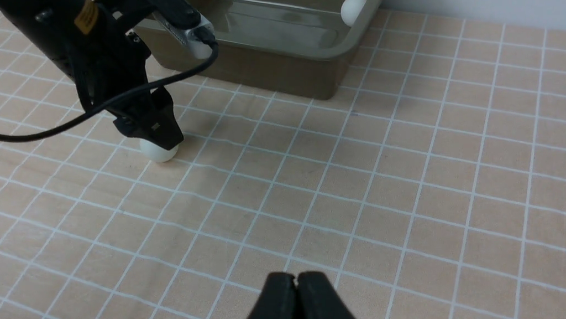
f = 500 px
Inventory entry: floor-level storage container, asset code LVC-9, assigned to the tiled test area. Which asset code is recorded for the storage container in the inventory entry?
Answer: LVC-9
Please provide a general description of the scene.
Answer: A black mechanical device with a dark cable reaches in from the left over a beige tiled floor, close to a white rounded object. A brown container stands at the top of the view, and the dark tip of a gripper is visible at the bottom edge.
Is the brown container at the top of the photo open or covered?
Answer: Open
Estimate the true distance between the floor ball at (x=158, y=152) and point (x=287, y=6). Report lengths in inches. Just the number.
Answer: 12.4
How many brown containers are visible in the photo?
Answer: One brown container
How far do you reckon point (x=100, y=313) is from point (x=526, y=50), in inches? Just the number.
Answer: 21.7
